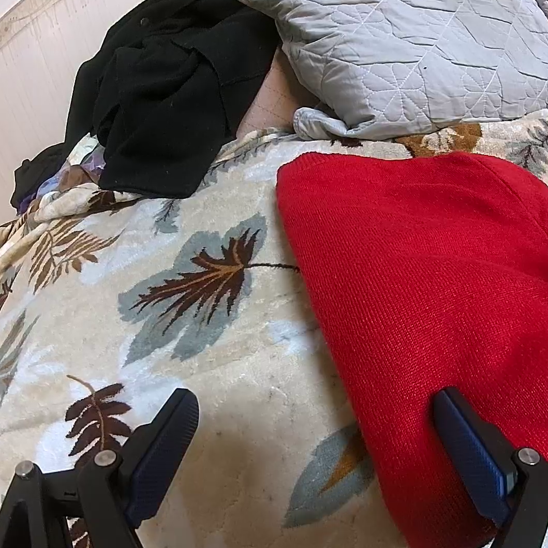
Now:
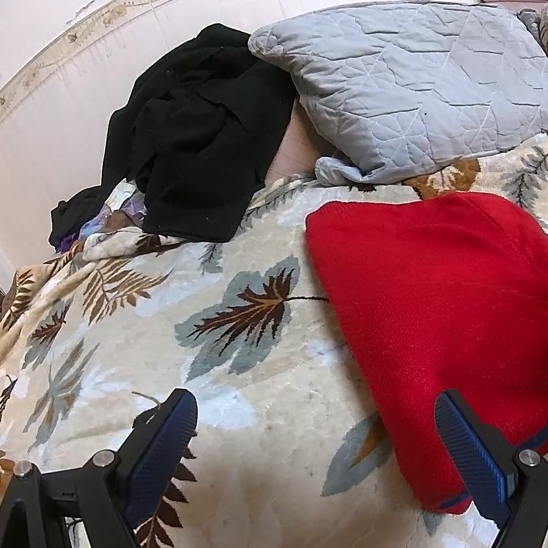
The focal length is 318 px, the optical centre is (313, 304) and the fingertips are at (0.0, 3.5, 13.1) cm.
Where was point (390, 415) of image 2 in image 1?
[372, 425]
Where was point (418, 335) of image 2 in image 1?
[410, 321]
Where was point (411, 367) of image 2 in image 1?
[400, 363]
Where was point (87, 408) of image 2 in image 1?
[20, 394]
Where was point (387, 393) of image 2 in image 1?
[369, 395]
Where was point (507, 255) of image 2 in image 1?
[525, 229]
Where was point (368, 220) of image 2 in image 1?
[351, 174]
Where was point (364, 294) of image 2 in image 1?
[343, 263]
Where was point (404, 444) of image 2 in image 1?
[389, 466]
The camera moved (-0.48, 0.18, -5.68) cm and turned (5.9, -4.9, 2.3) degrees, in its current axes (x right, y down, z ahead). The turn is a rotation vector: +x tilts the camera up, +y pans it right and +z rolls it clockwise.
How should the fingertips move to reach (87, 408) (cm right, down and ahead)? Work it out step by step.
Match in image 1: (20, 394)
Lens distortion: too large to triangulate
Estimated depth ≈ 23.7 cm
Right of the camera ≈ -21.7 cm
Down from the camera ≈ 10.0 cm
Offset = (right, down, depth) − fingertips = (-21.7, 10.0, 23.7) − (0.0, 3.5, 13.1) = (-21.7, 6.5, 10.6) cm
Is that point where the fingertips would close? no
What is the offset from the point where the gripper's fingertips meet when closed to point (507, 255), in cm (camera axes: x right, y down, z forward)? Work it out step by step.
Match in image 1: (525, 229)
Lens distortion: too large to triangulate
Estimated depth ≈ 21.6 cm
Right of the camera ≈ 15.4 cm
Down from the camera ≈ -3.9 cm
Offset = (right, down, depth) − fingertips = (15.4, -3.9, 21.6) − (0.0, 3.5, 13.1) = (15.4, -7.4, 8.5) cm
Is that point where the fingertips would close? no
